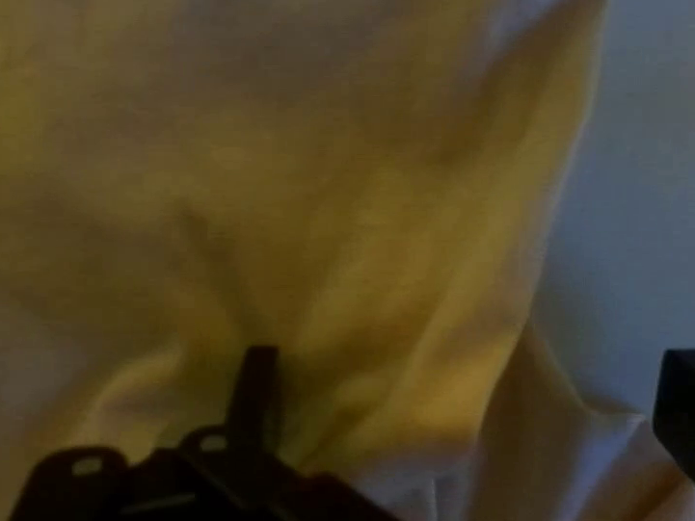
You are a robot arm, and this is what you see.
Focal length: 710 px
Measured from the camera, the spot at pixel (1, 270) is 0.151 m away.
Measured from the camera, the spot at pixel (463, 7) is 0.143 m away.
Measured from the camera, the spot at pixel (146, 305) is 0.156 m away.
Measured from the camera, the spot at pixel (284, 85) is 0.147 m away.
